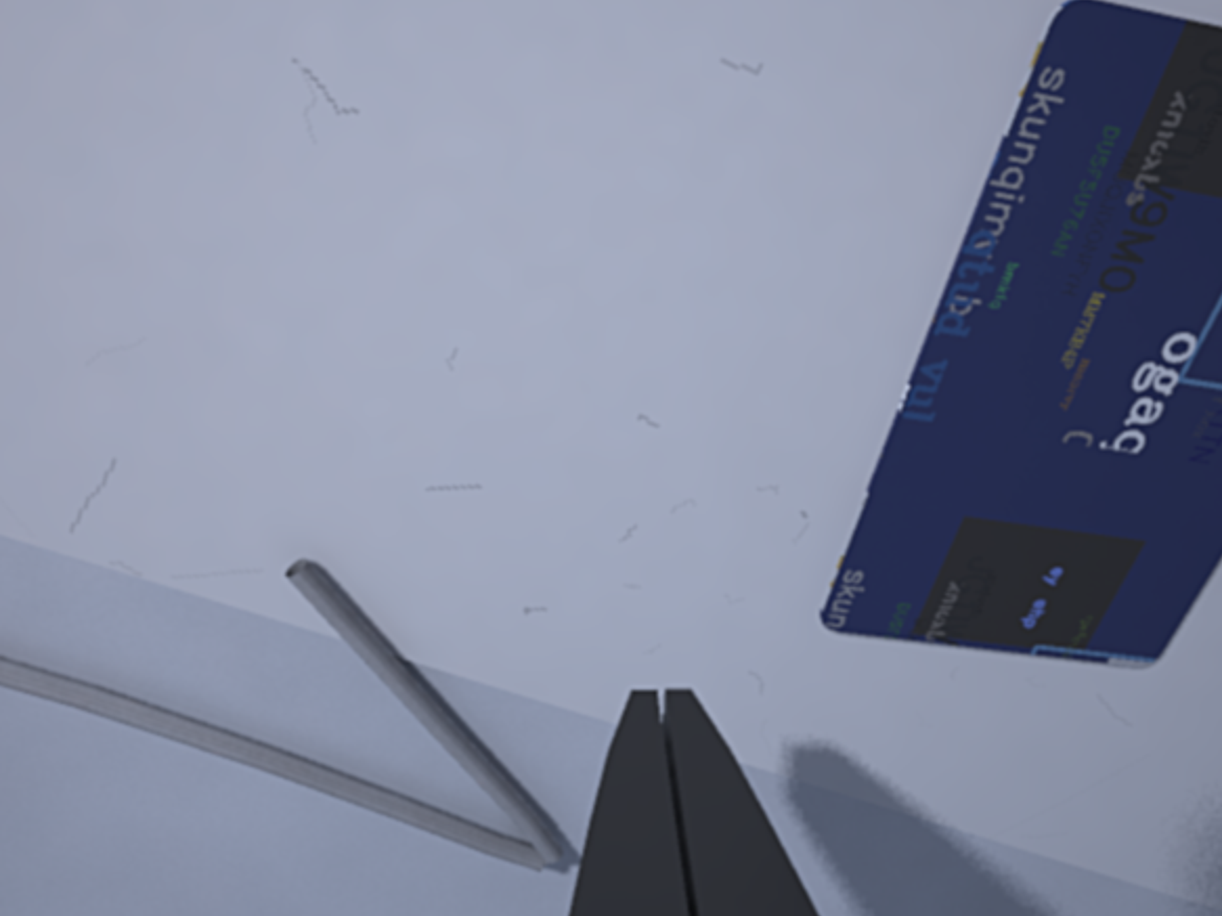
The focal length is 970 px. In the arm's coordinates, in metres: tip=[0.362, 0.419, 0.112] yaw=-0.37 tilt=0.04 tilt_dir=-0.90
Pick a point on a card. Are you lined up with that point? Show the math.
Card: at (1114, 344)
Spot straight below the gripper: (641, 598)
Error right in the picture ≈ 0.057 m
Error up in the picture ≈ 0.039 m
Picture right, in the arm's axes = (cos(yaw), sin(yaw)) = (cos(-0.37), sin(-0.37)) = (0.932, -0.362)
Picture up, in the arm's axes = (-sin(yaw), cos(yaw)) = (0.362, 0.932)
Move = error right · picture right + error up · picture up = 0.057 · (0.932, -0.362) + 0.039 · (0.362, 0.932) = (0.067, 0.016) m
Goal = tip + move = (0.362, 0.419) + (0.067, 0.016) = (0.429, 0.435) m
Distance to move = √(0.067² + 0.016²) = 0.069 m
Lined up (within 0.02 m)? 0.069 ≥ 0.02, so no
